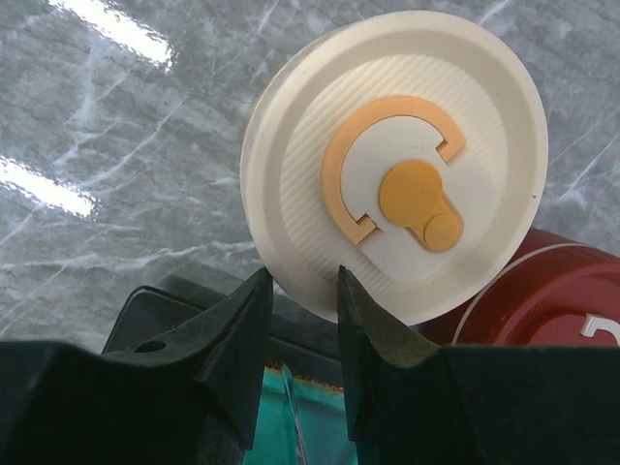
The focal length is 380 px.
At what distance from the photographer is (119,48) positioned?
15.8 centimetres

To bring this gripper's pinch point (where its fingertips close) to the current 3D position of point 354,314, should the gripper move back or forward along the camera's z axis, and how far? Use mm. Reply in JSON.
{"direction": "back", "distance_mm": 51}

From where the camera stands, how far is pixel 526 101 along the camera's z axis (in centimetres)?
13.5

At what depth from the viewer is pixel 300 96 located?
0.386ft

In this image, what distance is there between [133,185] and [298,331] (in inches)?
4.68

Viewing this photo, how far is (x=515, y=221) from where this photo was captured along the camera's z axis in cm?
15.2

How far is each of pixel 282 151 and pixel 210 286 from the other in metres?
0.103

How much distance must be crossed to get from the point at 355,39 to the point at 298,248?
7.3 centimetres

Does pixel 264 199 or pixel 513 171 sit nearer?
pixel 264 199

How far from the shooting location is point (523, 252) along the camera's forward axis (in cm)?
19.4

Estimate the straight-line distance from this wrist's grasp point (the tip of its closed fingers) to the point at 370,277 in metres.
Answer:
0.027

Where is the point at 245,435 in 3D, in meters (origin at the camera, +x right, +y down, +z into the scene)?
(-0.019, 0.055, 0.101)

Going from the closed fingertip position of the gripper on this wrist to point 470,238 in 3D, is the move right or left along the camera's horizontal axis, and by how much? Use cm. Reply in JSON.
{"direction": "right", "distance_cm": 6.8}

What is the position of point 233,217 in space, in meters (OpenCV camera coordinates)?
(-0.042, -0.007, 0.192)

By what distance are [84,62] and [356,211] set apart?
0.129m

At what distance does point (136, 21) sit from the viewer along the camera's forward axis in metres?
0.157

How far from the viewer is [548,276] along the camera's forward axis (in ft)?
0.577

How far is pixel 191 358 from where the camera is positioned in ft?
0.213

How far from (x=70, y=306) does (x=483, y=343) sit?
20.3 centimetres

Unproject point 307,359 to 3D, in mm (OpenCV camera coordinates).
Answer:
(-5, 69, 202)

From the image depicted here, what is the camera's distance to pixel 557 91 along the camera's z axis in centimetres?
21.3

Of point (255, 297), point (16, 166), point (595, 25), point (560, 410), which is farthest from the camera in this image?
point (595, 25)

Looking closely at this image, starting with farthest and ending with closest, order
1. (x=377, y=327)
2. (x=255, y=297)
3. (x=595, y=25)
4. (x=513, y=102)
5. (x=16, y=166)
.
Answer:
(x=595, y=25) > (x=16, y=166) > (x=513, y=102) > (x=255, y=297) > (x=377, y=327)

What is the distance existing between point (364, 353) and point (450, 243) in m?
0.085

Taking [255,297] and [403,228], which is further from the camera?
[403,228]

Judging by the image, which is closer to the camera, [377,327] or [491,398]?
[491,398]

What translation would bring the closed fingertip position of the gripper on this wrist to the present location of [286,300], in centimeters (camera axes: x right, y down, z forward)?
(-1.2, 2.1, 6.5)
